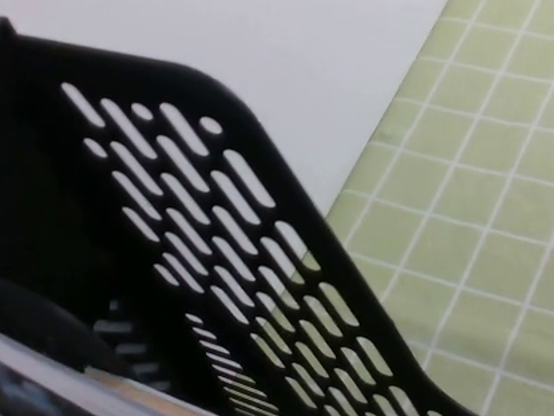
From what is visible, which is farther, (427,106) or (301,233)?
(427,106)

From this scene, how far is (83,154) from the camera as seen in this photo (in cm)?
30.3

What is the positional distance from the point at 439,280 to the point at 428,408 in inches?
6.66

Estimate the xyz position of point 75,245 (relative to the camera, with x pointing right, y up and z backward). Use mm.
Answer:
(-78, -15, -321)

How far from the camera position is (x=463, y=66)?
23.57 inches

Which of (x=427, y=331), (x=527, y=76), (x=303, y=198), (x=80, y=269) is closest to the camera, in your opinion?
(x=303, y=198)

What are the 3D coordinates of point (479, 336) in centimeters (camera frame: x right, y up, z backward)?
(11.3, -7.2, -44.6)

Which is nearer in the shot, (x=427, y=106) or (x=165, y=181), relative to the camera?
(x=165, y=181)

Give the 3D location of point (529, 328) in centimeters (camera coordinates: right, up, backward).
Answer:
(14.0, -6.7, -44.3)

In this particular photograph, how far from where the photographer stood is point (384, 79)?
56.4cm

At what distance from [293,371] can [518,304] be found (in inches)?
6.35

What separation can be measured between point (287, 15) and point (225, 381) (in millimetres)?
190

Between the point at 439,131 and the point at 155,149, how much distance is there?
1.056 ft

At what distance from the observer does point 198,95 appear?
24.0cm

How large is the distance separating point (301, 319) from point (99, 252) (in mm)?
87

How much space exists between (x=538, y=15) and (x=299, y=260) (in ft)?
1.378

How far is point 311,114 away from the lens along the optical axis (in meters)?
0.475

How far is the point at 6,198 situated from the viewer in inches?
11.23

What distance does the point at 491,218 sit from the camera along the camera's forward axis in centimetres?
50.0

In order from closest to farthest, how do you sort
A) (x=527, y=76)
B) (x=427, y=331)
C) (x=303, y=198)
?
1. (x=303, y=198)
2. (x=427, y=331)
3. (x=527, y=76)

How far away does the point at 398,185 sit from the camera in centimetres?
53.4

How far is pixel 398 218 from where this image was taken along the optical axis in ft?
1.689

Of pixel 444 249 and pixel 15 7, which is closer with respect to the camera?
pixel 15 7
